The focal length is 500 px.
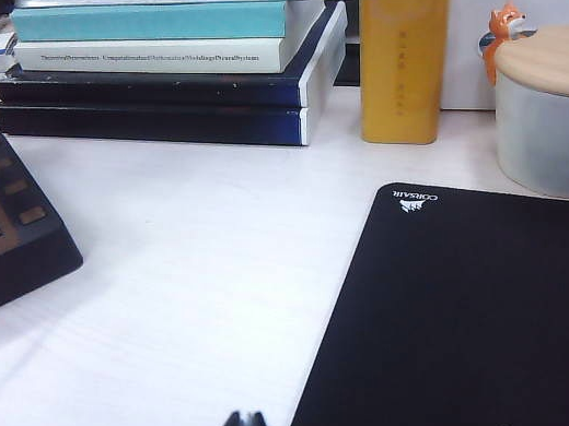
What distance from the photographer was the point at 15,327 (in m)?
0.276

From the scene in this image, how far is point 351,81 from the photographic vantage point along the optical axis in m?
0.499

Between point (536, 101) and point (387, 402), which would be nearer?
point (387, 402)

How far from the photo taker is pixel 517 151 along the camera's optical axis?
0.324 m

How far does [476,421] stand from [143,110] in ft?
1.133

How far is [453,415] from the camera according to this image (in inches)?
8.10

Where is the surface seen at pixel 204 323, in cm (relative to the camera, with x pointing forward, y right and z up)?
(26.4, -4.3, -5.9)

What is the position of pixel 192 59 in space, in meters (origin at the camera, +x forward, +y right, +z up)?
(0.422, -0.077, 0.128)

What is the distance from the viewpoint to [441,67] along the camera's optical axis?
1.180 feet

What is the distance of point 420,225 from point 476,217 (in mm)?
35

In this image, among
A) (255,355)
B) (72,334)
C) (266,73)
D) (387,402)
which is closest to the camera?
(387,402)

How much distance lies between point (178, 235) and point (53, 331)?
0.094 metres

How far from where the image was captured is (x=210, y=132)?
422mm

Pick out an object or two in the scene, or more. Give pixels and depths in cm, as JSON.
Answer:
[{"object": "strip", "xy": [2, 231], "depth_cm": 29.6}]

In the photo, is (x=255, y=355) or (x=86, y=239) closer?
(x=255, y=355)

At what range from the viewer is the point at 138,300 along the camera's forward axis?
0.929ft

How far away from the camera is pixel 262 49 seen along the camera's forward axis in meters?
0.403

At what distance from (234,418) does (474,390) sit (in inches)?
4.15
